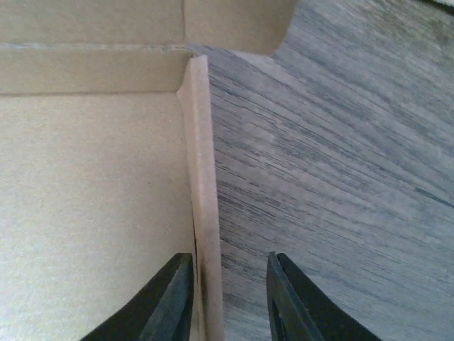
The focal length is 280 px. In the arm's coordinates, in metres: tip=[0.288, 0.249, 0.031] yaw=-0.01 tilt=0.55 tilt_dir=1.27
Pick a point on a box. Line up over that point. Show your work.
Box: pixel (109, 179)
Where the gripper would land: (222, 259)
Gap right in the picture ≈ -0.044 m
Gap up in the picture ≈ 0.032 m
Picture right, in the arm's axes = (cos(yaw), sin(yaw)) = (cos(-0.01), sin(-0.01)) = (1.000, -0.010)
Picture up, in the arm's axes = (-sin(yaw), cos(yaw)) = (0.010, 1.000)
Move = gap right × picture right + gap up × picture up = -0.044 × (1.000, -0.010) + 0.032 × (0.010, 1.000) = (-0.044, 0.032) m
New position = tip + move = (0.288, 0.249) + (-0.044, 0.032) = (0.244, 0.281) m
Distance to move = √((-0.044)² + 0.032²) = 0.054 m
Lined up already (within 0.02 m)? 0.054 ≥ 0.02, so no
